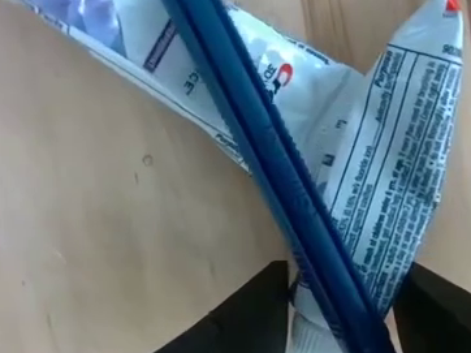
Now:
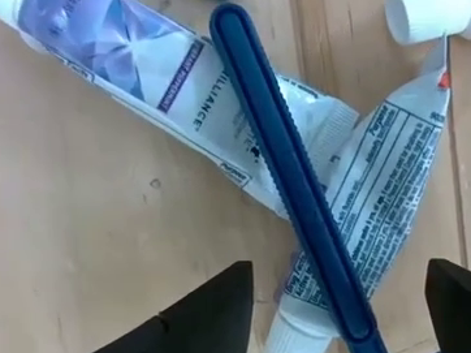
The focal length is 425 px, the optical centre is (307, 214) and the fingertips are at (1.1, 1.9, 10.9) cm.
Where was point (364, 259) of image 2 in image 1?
[388, 236]
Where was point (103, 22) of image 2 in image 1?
out of view
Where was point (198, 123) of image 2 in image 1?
[189, 85]
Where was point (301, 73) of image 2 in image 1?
[308, 35]
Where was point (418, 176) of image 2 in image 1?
[439, 127]
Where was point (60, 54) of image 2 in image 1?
out of view
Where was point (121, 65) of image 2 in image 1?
[100, 14]
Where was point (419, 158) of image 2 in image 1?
[437, 104]
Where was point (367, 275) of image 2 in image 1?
[393, 255]
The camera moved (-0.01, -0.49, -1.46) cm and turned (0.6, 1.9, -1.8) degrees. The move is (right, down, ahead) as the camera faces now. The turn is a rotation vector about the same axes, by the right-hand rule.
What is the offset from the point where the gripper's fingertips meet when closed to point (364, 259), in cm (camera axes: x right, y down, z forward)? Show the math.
In image 1: (388, 236)
Lens distortion: small
With the camera's turn undone = (388, 236) rotated by (-0.6, -1.9, 1.8) degrees = (373, 243)
Disparity in y = 243 − 259 = -16 px
Pixels from centre = 243 − 214 = 29 px
Depth = (focal length × move down − pixels from centre × move ahead) / disparity = (425 × (-0.49) − 29 × (-1.46)) / (-16) = (-208.25 − (-42.34)) / (-16) = -165.91 / (-16) = 10.4 cm
Right of the camera = (x − centre x) × depth / focal length = (364 − 307) × 10.4 / 425 = 1.4 cm
Down from the camera = (y − centre y) × depth / focal length = (259 − 214) × 10.4 / 425 = 1.1 cm
From the fingertips = (right, down, depth) − fingertips = (1.4, 1.1, 10.4) − (1.1, 1.9, 10.9) = (0.3, -0.8, -0.5) cm
Would the fingertips close on that exact spot? yes
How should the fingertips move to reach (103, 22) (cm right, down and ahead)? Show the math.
In image 1: out of view, so can't triangulate
Depth by eye ≈ 9.3 cm
Right of the camera = (x − centre x) × depth / focal length = (103 − 307) × 9.3 / 425 = -4.5 cm
Down from the camera = (y − centre y) × depth / focal length = (22 − 214) × 9.3 / 425 = -4.2 cm
From the fingertips = (right, down, depth) − fingertips = (-4.5, -4.2, 9.3) − (1.1, 1.9, 10.9) = (-5.6, -6.1, -1.6) cm
Would the fingertips close on that exact spot? no
